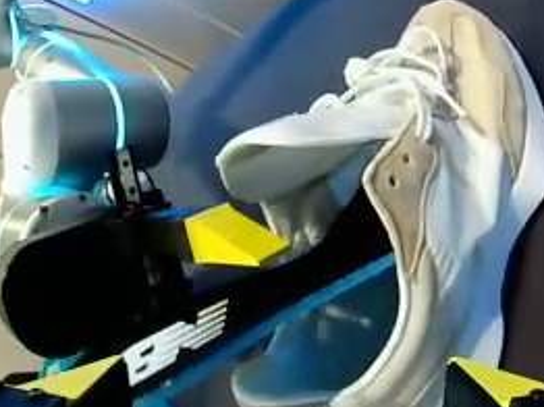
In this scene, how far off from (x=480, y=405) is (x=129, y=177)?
0.668ft

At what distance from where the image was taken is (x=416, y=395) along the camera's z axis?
17.1 centimetres

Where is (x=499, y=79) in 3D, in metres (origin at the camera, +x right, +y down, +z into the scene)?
(0.121, -0.066, 0.205)

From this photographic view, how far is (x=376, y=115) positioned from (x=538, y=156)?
0.098 m

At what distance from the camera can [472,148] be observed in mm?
196

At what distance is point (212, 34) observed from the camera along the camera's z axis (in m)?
2.286

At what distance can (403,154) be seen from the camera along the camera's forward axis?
0.175 m

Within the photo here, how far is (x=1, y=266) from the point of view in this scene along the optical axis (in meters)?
0.204

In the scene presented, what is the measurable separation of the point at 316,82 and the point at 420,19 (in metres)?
0.237

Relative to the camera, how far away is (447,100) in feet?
0.653

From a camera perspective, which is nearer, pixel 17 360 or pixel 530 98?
pixel 530 98

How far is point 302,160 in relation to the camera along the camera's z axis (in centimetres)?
19.8

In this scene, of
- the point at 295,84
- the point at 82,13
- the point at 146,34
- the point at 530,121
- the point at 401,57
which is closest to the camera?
the point at 530,121

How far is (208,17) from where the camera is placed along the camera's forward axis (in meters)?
2.268

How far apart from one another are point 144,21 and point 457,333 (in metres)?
2.300

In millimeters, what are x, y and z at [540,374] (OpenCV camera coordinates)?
(132, 85, 176)

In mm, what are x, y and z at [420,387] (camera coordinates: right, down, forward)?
(64, 80, 171)

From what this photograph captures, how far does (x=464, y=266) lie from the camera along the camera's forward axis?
0.178 m

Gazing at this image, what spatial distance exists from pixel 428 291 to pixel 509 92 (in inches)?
4.71

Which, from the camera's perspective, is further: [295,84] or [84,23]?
[84,23]

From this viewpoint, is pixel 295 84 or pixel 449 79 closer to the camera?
pixel 449 79

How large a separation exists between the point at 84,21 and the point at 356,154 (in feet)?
7.289

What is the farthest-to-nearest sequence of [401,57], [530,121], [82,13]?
[82,13] > [401,57] > [530,121]
